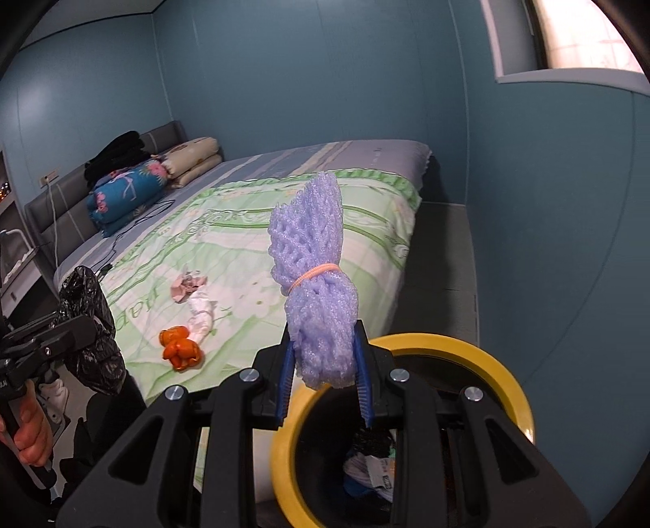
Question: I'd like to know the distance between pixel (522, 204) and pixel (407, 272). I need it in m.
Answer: roughly 0.719 m

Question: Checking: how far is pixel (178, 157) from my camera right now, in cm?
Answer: About 160.6 cm from the camera.

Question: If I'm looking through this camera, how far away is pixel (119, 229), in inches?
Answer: Estimated at 50.0 in.

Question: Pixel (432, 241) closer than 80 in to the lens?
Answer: yes

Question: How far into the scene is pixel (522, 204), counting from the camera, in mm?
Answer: 463 mm.

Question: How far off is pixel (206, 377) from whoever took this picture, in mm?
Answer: Depth: 305 mm.

